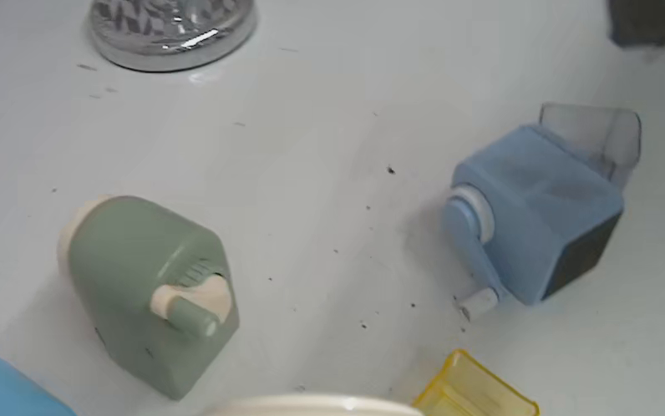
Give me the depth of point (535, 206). Roughly 31.2 centimetres from the viewpoint.
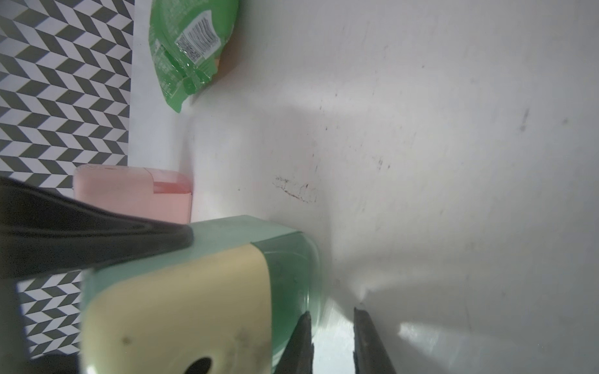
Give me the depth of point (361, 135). Roughly 9.6 centimetres from the viewpoint.
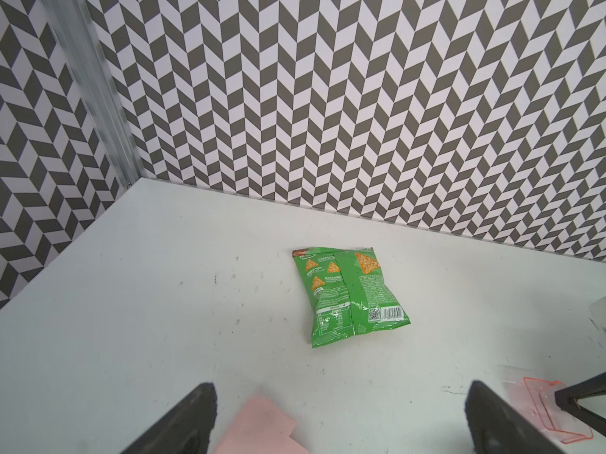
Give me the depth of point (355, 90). Roughly 38.5 centimetres from the viewpoint.
